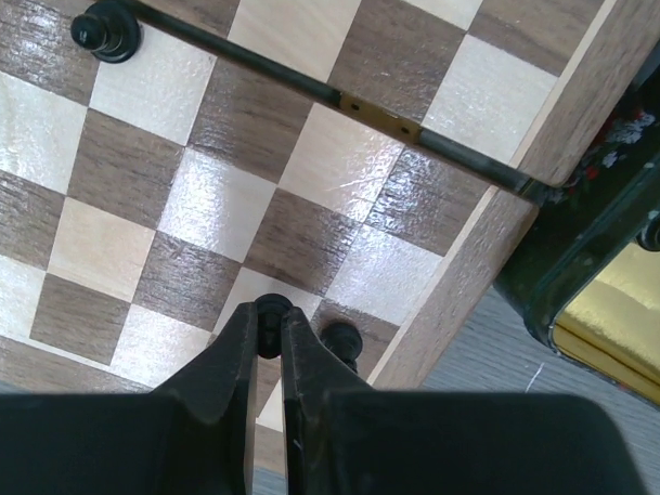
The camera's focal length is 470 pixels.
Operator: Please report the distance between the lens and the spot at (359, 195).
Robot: Estimated at 6.0 inches.
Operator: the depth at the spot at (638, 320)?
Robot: Close to 8.2 inches.
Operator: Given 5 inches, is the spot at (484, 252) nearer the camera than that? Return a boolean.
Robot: False
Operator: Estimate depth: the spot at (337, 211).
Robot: Estimated at 6.0 inches.
